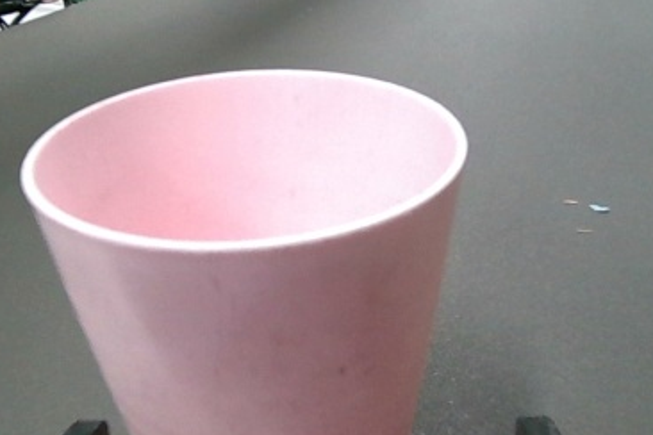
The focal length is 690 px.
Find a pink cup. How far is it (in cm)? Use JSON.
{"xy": [245, 223], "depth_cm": 16.3}
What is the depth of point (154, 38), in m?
0.50
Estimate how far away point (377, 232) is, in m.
0.10
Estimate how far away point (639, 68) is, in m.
0.42
